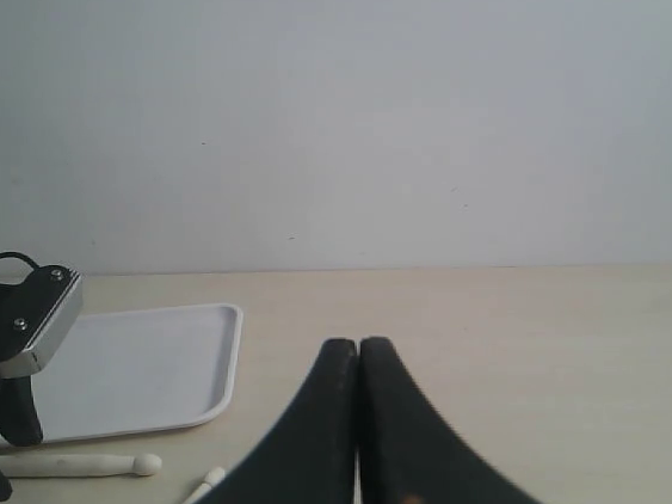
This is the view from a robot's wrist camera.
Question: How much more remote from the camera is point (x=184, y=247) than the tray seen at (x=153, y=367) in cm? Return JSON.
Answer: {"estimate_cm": 16.7}

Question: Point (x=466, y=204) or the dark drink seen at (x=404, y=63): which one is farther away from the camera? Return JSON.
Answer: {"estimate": null}

